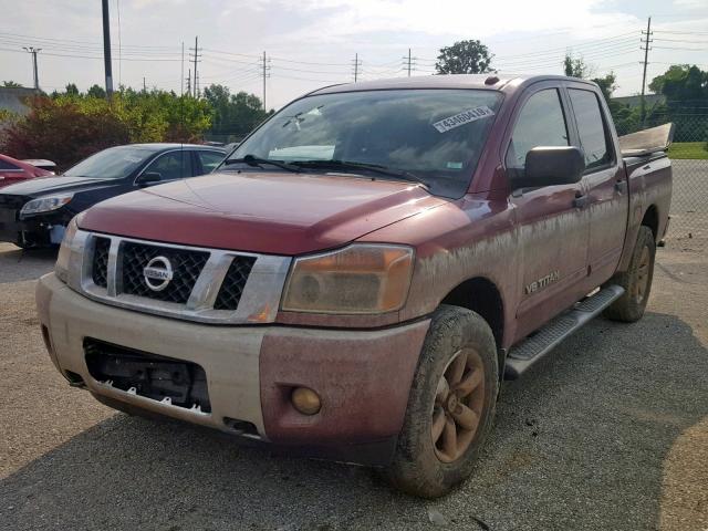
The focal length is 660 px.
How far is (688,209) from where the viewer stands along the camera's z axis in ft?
46.5

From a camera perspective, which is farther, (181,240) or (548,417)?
(548,417)

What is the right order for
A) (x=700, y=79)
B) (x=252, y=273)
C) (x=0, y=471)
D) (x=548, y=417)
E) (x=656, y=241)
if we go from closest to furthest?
(x=252, y=273) < (x=0, y=471) < (x=548, y=417) < (x=656, y=241) < (x=700, y=79)

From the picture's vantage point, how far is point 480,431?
2965 mm

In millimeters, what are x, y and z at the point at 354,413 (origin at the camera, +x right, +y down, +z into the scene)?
(2, 517, 2299)

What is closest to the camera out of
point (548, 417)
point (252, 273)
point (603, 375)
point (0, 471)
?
point (252, 273)

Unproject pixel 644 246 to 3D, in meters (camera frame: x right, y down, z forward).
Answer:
(2.45, -0.16, 5.54)

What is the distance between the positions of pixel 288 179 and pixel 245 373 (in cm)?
124

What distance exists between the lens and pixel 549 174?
10.3 feet

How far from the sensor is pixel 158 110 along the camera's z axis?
818 inches

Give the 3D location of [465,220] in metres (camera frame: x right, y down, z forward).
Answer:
(0.47, -0.19, 2.79)

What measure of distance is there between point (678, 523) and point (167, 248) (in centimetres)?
231

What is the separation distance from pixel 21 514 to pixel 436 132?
2.53 metres

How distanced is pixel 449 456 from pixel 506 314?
748 millimetres

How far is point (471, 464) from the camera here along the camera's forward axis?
291 centimetres

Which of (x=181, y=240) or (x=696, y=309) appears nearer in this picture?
(x=181, y=240)

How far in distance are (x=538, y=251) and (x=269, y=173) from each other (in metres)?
1.48

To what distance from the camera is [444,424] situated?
275 centimetres

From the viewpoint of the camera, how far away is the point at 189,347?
7.74 feet

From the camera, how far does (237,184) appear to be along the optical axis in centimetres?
317

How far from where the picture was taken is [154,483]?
2879mm

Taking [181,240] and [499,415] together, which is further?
[499,415]

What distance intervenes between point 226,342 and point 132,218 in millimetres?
773
